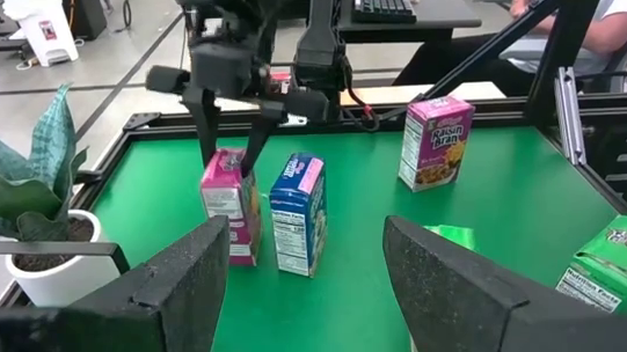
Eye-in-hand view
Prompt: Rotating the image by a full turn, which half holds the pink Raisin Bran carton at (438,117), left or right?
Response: Right

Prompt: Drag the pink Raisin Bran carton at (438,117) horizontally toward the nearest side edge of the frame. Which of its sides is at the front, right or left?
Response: Right

